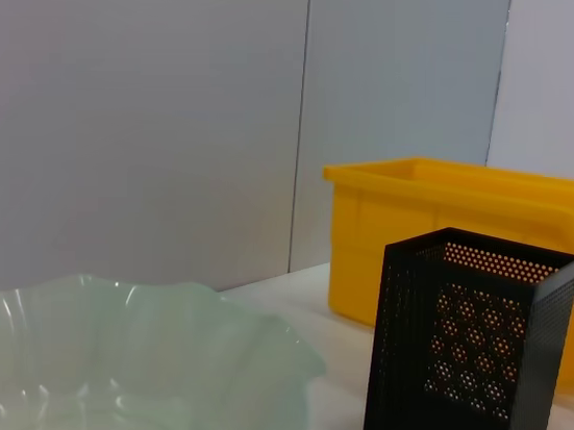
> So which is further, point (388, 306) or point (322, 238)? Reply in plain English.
Point (322, 238), by depth.
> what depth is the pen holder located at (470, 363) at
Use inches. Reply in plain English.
Estimated at 11.3 inches.
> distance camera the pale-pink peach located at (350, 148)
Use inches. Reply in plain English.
I can't find the pale-pink peach in this picture.
